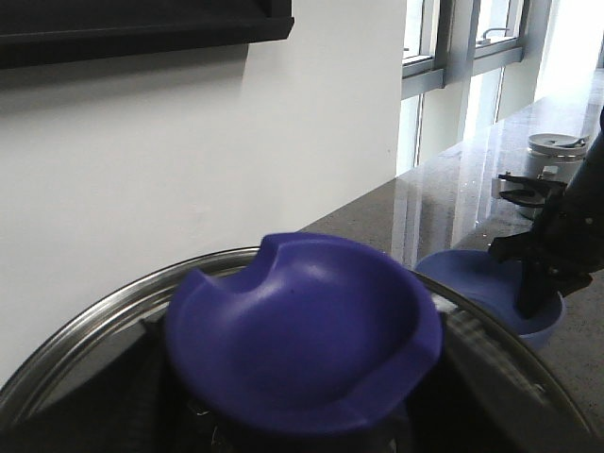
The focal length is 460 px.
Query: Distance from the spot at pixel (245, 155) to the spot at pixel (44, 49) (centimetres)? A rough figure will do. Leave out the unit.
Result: 28
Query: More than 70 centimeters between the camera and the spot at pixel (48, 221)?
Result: No
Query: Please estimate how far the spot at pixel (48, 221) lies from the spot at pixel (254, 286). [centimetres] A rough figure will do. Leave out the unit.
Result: 40
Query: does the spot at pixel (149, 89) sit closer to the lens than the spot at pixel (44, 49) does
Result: No
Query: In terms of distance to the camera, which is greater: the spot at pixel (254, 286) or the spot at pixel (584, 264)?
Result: spot at pixel (584, 264)
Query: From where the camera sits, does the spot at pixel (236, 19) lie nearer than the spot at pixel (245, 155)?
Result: Yes
